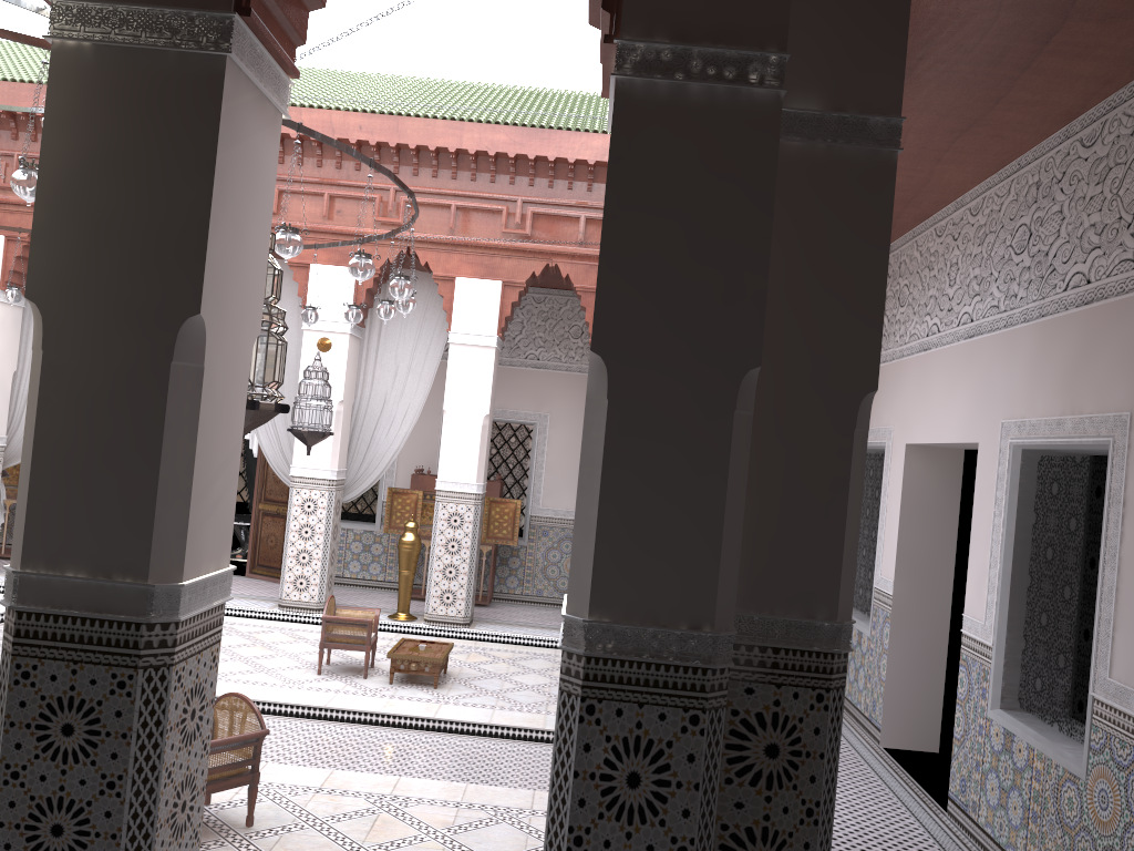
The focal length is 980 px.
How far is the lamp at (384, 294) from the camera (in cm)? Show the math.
Endpoints: (387, 258), (391, 319)
Real size ≈ 24.0 cm
Size in the image = √((391 - 387)² + (319 - 258)²) = 61 px
Depth = focal length × real size / size in the image = 980 × 24.0 / 61 = 385.6 cm
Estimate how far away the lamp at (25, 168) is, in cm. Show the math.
Endpoints: (46, 57), (24, 201)
Real size ≈ 31.7 cm
Size in the image = √((46 - 24)² + (201 - 57)²) = 146 px
Depth = focal length × real size / size in the image = 980 × 31.7 / 146 = 212.8 cm
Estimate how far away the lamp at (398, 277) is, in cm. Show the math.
Endpoints: (408, 201), (408, 314)
Real size ≈ 36.7 cm
Size in the image = 314 - 201 = 113 px
Depth = focal length × real size / size in the image = 980 × 36.7 / 113 = 318.3 cm
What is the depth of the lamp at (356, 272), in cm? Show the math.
Endpoints: (361, 246), (351, 325)
Real size ≈ 33.1 cm
Size in the image = √((361 - 351)² + (325 - 246)²) = 80 px
Depth = focal length × real size / size in the image = 980 × 33.1 / 80 = 405.5 cm
